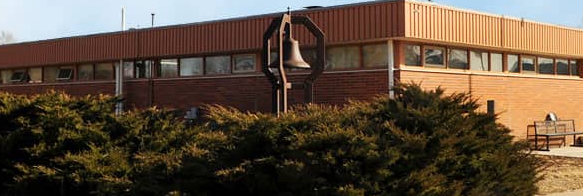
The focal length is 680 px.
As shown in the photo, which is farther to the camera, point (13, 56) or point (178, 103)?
point (13, 56)

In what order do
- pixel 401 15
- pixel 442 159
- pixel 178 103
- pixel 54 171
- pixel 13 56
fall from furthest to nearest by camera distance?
pixel 13 56, pixel 178 103, pixel 401 15, pixel 54 171, pixel 442 159

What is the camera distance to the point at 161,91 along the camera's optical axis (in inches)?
778

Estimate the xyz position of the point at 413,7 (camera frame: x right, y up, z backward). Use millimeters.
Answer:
(2641, 1959, -14729)

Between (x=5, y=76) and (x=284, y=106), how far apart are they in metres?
19.1

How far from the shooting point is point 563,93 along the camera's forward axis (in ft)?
65.6

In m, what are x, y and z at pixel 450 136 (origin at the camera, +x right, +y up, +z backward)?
(1.70, -0.41, -7.29)

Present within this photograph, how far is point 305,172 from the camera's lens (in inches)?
255

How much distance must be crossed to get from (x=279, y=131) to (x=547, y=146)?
12.5 metres

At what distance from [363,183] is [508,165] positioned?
2.91m

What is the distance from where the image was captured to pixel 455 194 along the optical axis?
6.90 metres

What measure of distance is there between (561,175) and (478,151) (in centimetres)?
555

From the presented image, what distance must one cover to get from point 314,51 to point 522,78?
20.3 ft

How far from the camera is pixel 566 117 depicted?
20.0 meters

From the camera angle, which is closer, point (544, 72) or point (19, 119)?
point (19, 119)

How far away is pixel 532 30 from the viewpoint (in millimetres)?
18272

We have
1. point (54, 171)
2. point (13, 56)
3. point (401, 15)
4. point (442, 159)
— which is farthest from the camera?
point (13, 56)

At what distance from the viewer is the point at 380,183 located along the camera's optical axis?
21.5ft

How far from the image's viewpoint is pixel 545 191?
10468 mm

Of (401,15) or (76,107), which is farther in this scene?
(401,15)

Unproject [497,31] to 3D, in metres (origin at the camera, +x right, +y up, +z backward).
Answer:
(5.14, 1.66, -16.98)

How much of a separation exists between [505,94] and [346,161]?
12361 mm

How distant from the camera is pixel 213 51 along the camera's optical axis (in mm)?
17993
